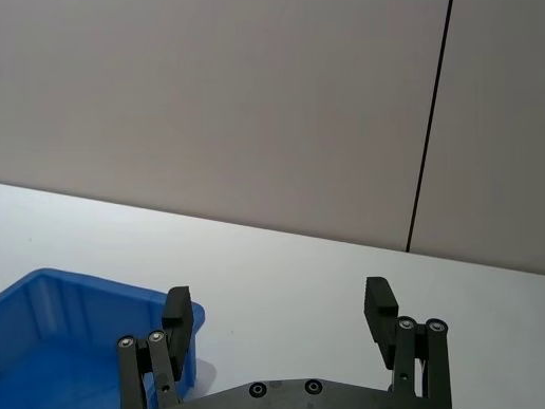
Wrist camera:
the spot at 147,48 or the spot at 99,324 nearer to camera
Answer:
the spot at 99,324
Depth to the spot at 485,326, please. In inches, please.
Answer:
17.6 inches
which one is more distant the spot at 341,26 or the spot at 78,341
Answer:
the spot at 341,26
What's the camera depth reading for the spot at 257,146? In inches, please.
Answer:
22.6 inches
Estimate the distance between the camera and the spot at 240,55. In inches, please.
Answer:
20.9 inches
